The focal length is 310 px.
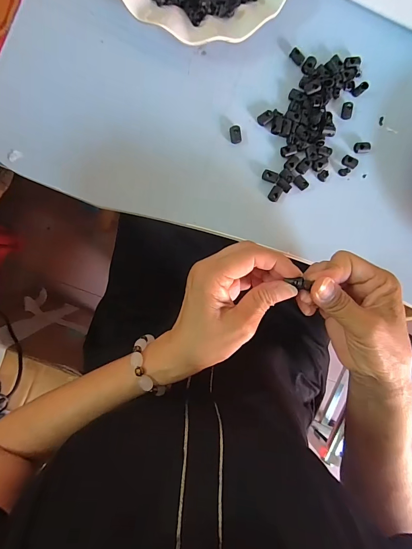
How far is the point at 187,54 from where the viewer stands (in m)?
0.296

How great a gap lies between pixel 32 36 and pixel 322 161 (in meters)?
0.288

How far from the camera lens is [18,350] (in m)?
0.513

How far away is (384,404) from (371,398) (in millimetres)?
11

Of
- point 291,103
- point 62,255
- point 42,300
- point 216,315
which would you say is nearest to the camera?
point 216,315

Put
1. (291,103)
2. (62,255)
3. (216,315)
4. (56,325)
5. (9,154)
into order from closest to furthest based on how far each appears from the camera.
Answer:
(216,315) → (9,154) → (291,103) → (56,325) → (62,255)

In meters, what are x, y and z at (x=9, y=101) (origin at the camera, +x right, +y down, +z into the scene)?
(-0.172, -0.151, 0.272)

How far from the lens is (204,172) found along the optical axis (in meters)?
0.307

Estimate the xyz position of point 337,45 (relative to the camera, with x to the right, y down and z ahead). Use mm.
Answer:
(136, -236, 321)

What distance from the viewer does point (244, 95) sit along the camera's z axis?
30.6cm

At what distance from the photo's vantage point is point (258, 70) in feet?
1.005

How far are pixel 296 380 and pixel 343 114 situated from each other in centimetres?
37.4

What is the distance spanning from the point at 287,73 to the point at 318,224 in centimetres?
15.5

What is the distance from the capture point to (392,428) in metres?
0.269

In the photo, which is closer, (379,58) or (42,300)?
(379,58)

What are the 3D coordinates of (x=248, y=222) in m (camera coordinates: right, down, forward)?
(0.044, -0.054, 0.319)

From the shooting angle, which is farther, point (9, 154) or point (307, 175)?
point (307, 175)

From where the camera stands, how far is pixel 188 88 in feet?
0.981

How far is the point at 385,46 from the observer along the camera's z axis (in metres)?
0.328

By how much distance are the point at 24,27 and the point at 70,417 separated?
0.342 metres

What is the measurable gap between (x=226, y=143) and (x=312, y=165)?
0.091 metres

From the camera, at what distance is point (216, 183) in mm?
310
